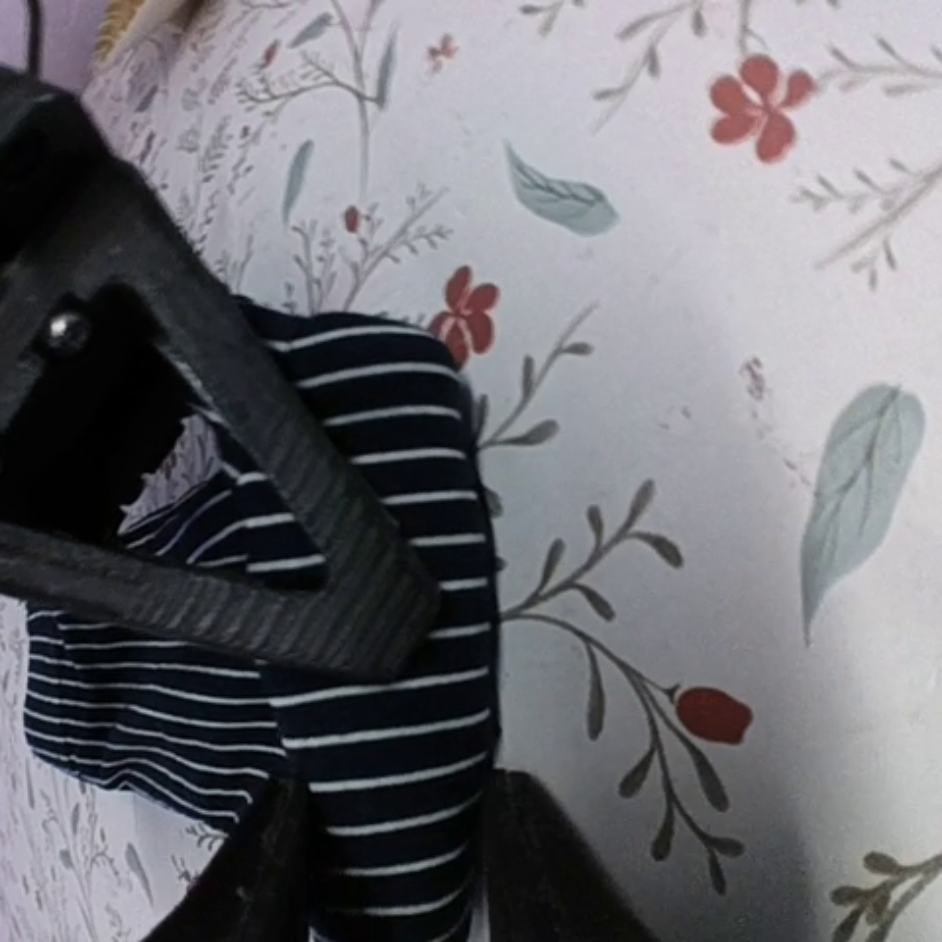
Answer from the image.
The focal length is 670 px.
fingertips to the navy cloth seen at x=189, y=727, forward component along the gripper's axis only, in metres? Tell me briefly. Approx. 0.051 m.
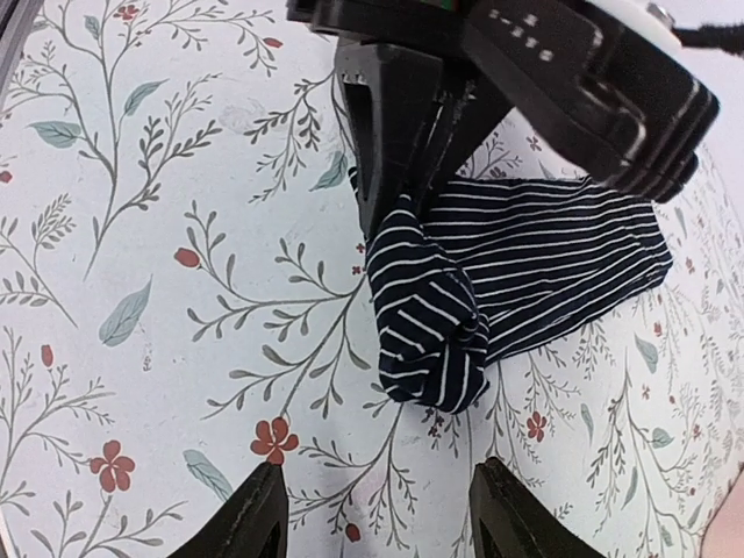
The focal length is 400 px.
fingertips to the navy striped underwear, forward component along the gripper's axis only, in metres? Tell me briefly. Approx. 0.107 m.
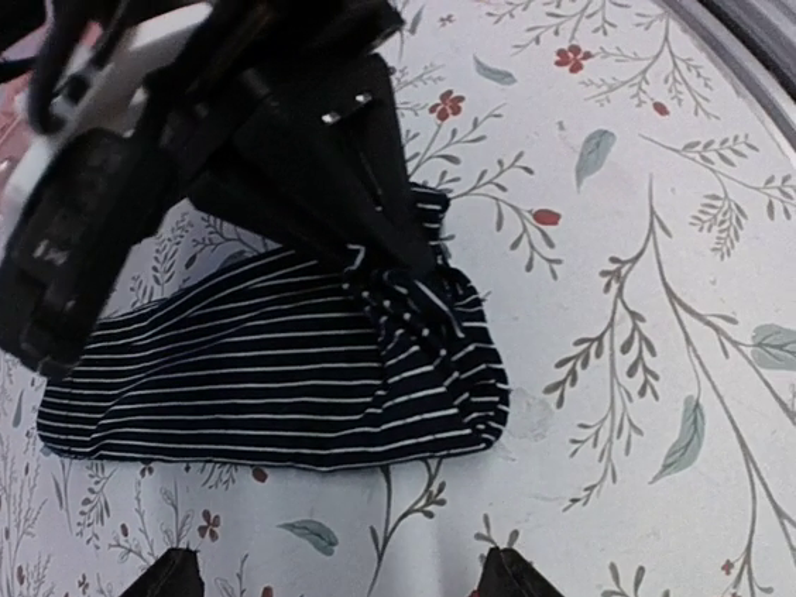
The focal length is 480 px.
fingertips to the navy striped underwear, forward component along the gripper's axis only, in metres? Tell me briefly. Approx. 0.102 m.
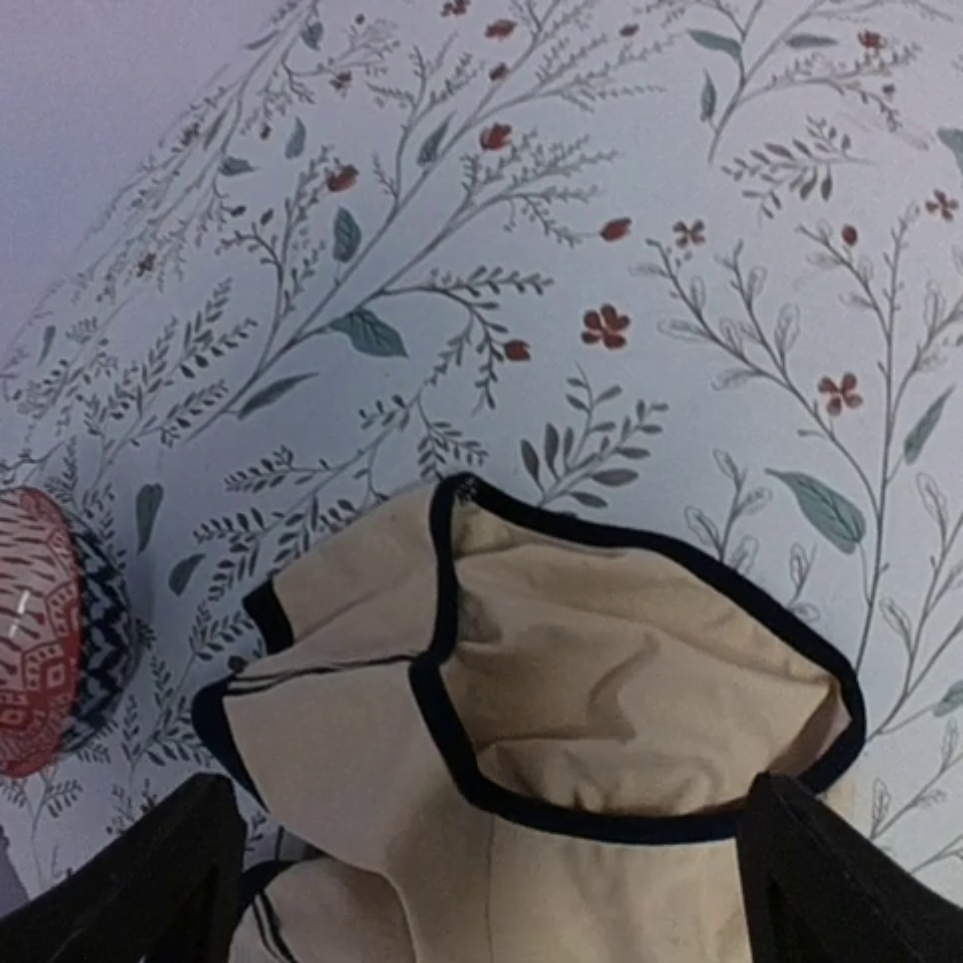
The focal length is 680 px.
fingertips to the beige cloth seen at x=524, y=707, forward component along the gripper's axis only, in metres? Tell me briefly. Approx. 0.076 m.
